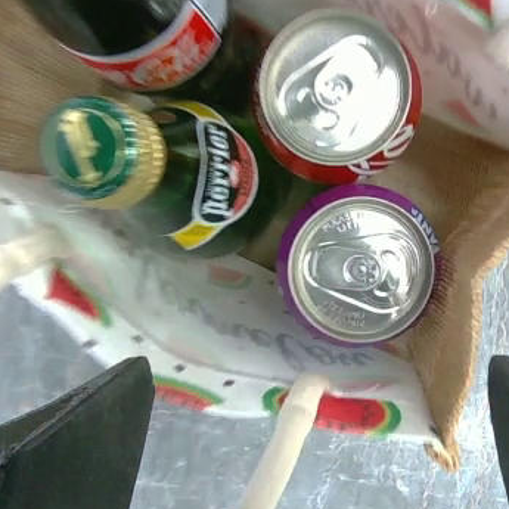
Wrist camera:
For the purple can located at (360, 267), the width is 2.3 inches.
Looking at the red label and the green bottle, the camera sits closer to the green bottle.
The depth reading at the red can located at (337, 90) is 8.0 inches.
